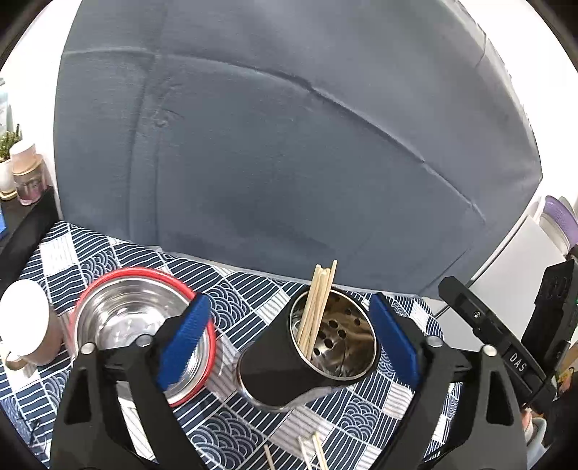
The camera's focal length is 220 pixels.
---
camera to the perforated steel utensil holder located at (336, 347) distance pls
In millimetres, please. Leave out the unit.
237

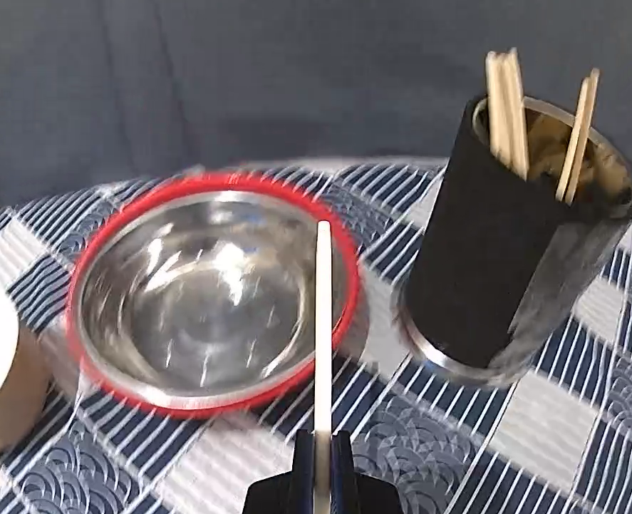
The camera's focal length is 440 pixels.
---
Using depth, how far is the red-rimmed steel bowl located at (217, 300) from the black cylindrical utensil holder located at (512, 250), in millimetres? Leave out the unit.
192

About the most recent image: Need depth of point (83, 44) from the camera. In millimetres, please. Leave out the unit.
288

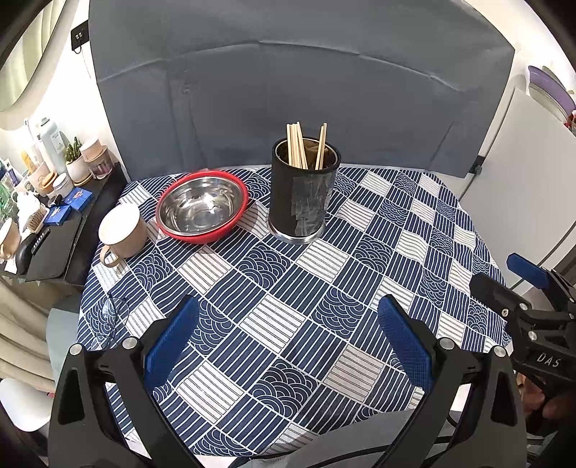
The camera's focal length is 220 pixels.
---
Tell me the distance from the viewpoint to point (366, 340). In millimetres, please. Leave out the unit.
305

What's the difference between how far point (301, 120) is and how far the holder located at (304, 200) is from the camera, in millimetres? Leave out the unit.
128

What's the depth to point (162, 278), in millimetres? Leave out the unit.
340

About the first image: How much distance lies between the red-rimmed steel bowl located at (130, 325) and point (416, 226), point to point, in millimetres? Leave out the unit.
497

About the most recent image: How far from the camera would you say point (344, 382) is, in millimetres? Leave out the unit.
262

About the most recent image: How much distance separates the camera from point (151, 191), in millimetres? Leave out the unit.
477

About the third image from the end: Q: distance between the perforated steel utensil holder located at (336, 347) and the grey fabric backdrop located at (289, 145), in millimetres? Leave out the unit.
251

